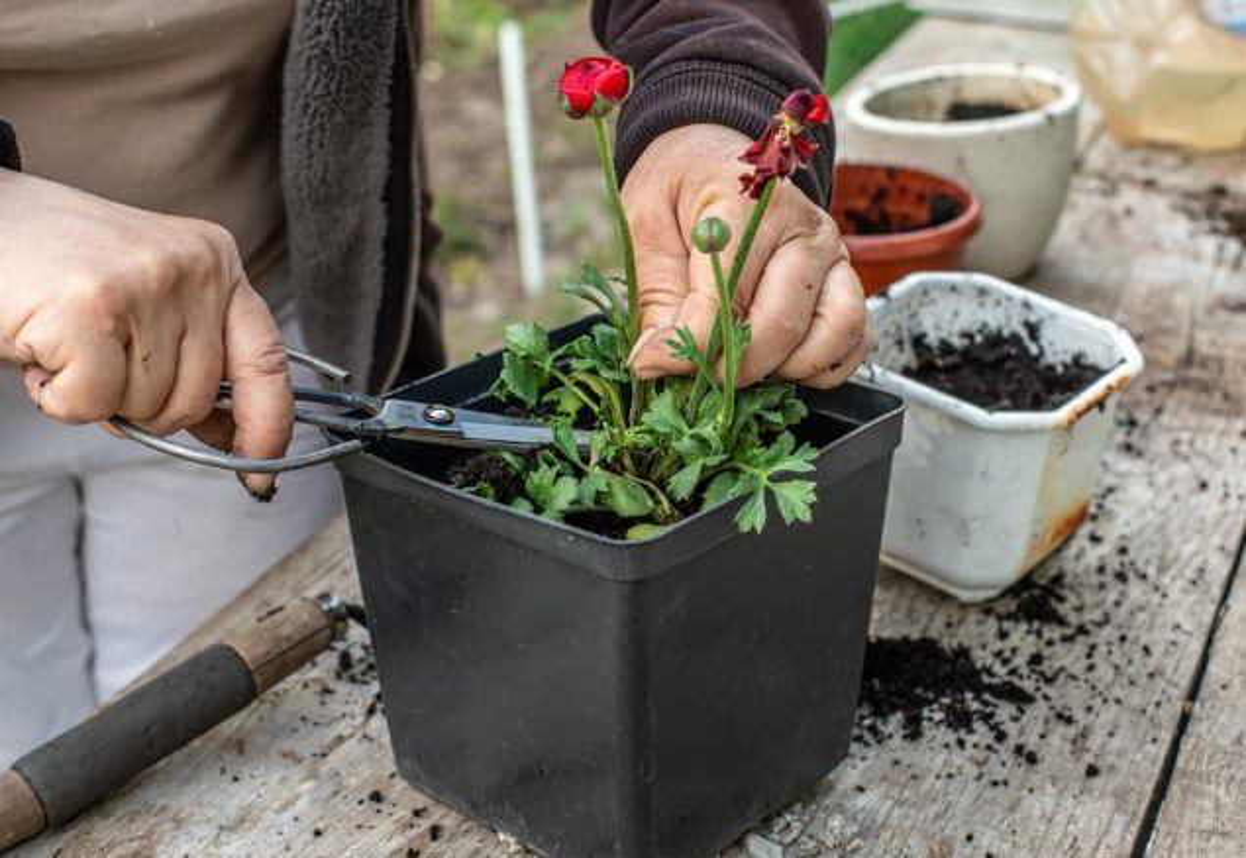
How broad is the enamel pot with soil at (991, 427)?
Something like 0.113 m.

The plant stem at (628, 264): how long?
I'd say 0.115 m.

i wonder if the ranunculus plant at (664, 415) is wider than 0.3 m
No

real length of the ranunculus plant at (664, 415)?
Somewhere around 0.170 m.

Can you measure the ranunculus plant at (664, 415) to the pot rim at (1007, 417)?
The distance is about 0.210 m.

